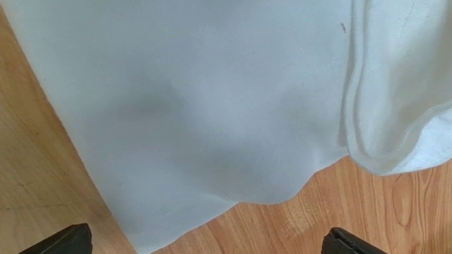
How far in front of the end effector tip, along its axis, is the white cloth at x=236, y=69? Looks like 0.02 m.
